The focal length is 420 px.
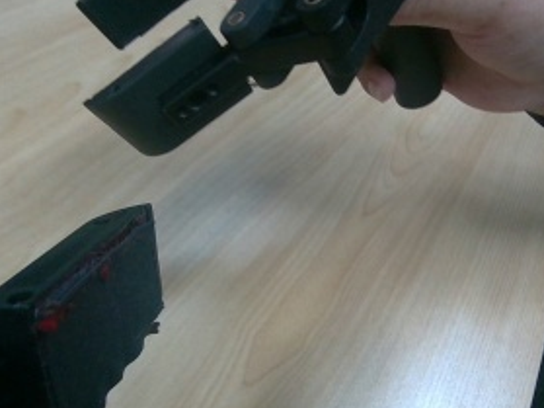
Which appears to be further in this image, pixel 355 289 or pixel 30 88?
pixel 30 88

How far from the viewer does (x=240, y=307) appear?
224 mm

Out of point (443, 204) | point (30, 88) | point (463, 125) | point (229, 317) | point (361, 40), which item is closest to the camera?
point (361, 40)

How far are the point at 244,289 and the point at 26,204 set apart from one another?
0.132 meters

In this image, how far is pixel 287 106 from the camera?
33.2cm

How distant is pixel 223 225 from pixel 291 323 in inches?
2.83

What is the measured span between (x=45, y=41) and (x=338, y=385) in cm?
33.2

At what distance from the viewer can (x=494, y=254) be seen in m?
0.260

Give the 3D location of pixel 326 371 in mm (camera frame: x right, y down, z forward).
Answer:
(27, 83, 206)

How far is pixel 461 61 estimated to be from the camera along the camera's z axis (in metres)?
0.181

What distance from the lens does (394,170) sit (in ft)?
0.984

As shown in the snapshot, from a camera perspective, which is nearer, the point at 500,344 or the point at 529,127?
the point at 500,344

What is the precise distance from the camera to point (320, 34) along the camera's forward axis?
3.94 inches

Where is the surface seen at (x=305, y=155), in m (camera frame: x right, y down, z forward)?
(0.024, -0.034, 0.300)

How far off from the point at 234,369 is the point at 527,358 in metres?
0.159

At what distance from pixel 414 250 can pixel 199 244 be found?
0.130m

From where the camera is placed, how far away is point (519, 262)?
10.16 inches

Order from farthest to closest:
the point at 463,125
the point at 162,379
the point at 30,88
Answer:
the point at 463,125, the point at 30,88, the point at 162,379

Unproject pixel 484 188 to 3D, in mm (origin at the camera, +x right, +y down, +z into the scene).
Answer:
(157, -12, 298)

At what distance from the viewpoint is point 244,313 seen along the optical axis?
0.727 feet

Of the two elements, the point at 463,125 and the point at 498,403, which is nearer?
the point at 498,403

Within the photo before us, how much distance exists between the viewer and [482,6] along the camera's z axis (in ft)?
0.430

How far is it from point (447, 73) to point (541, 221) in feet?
0.528
